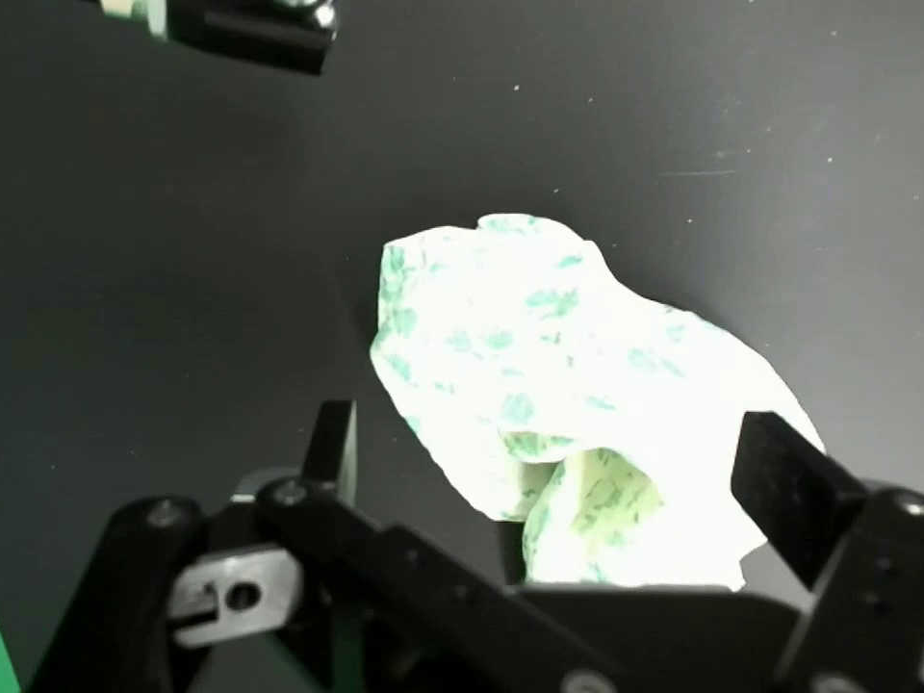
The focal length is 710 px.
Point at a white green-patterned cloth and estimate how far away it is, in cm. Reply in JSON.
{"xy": [572, 391], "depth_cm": 24.1}
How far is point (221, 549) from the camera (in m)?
0.11
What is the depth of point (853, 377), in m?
0.30
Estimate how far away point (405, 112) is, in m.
0.30
